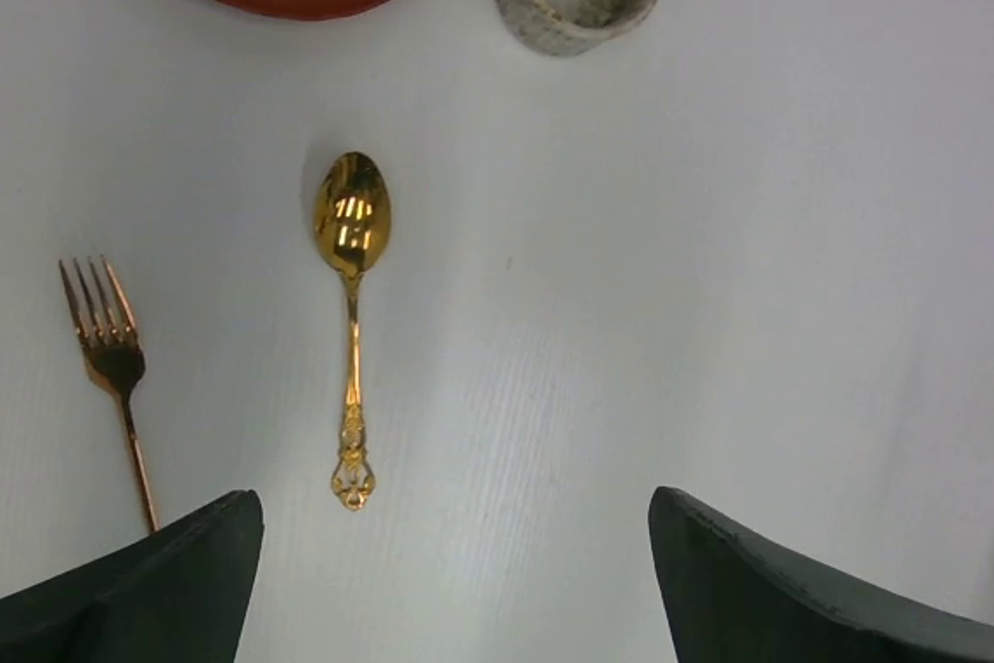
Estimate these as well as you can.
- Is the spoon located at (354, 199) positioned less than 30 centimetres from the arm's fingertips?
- yes
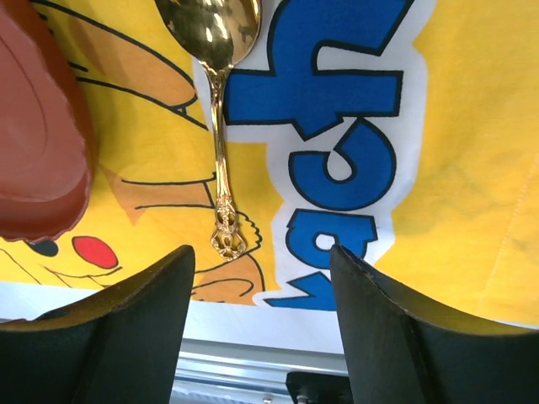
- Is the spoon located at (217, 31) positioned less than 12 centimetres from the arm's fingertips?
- yes
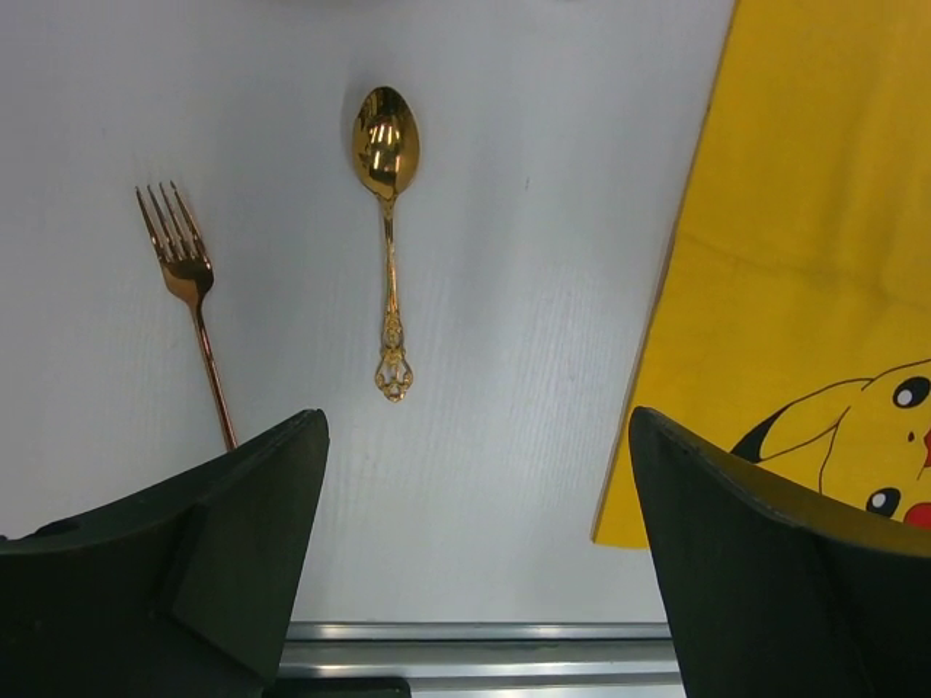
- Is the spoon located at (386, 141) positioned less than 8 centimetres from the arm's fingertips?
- no
